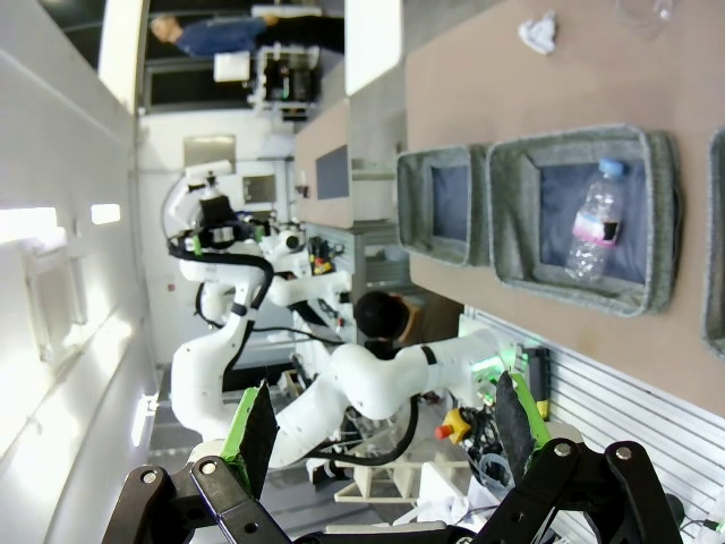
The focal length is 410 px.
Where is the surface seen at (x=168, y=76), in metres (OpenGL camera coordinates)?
(-2.873, 3.081, -5.198)

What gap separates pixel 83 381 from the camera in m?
2.70

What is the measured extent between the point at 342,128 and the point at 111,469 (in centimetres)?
329.5

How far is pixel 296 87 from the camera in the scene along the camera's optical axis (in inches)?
188.54

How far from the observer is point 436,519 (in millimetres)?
1052

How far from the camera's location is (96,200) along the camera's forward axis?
356.9cm

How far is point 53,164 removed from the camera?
246.7cm

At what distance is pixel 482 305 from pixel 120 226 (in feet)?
16.10

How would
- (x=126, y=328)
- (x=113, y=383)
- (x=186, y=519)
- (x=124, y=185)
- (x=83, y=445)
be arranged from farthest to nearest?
1. (x=124, y=185)
2. (x=126, y=328)
3. (x=113, y=383)
4. (x=83, y=445)
5. (x=186, y=519)

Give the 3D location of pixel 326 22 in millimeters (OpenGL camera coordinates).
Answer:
(-260, 1968, -2701)

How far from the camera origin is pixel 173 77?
5231mm

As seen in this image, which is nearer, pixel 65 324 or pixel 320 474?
pixel 65 324

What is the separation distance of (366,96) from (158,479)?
1828mm

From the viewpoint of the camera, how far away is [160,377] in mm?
5546

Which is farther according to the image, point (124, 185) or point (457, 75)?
point (124, 185)

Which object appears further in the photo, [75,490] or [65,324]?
[65,324]

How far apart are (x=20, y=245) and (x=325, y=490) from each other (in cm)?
315.0

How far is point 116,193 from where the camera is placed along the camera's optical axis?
4.29 m

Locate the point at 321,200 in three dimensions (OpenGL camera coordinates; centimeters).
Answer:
(-22.3, 46.4, -227.6)

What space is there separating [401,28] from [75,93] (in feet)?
10.15

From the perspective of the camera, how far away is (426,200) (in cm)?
95.2

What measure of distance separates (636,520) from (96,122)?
184.62 inches

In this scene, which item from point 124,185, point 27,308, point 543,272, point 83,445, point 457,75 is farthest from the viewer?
point 124,185
